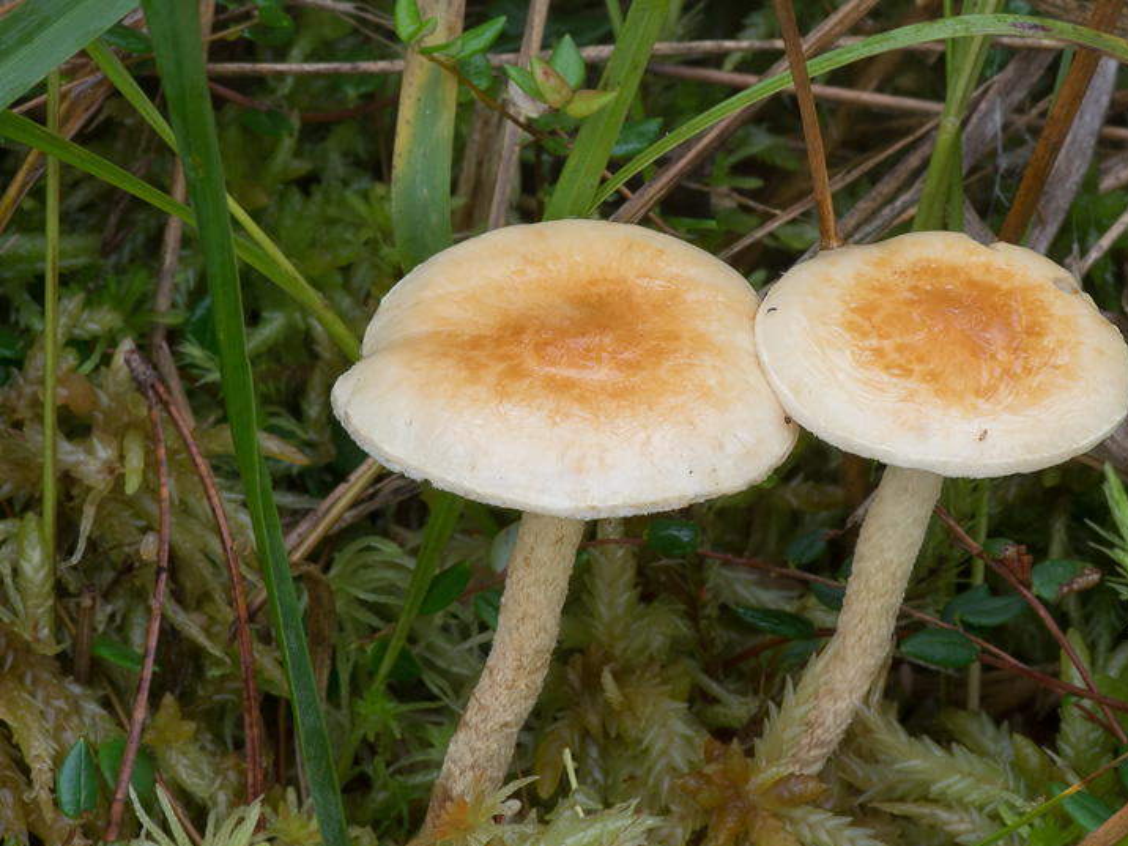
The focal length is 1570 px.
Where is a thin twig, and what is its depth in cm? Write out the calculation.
Position in the image: (155, 599)
Edge pixels: (117, 835), (155, 372)
Size in the image = sqrt((155 - 117)^2 + (835 - 372)^2) = 465 px
Real size: about 5.6 cm
Depth = focal length * real size / size in the image = 1570 * 5.6 / 465 = 18.9 cm
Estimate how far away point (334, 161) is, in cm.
24.3
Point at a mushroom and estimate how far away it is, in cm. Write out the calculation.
Position in the image: (560, 415)
Edge pixels: (427, 821), (626, 226)
Size in the image = sqrt((626 - 427)^2 + (821 - 226)^2) = 627 px
Real size: about 6.5 cm
Depth = focal length * real size / size in the image = 1570 * 6.5 / 627 = 16.3 cm
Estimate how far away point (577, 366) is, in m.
0.16
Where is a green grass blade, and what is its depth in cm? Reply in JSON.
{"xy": [928, 33], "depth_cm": 17.3}
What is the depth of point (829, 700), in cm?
19.6
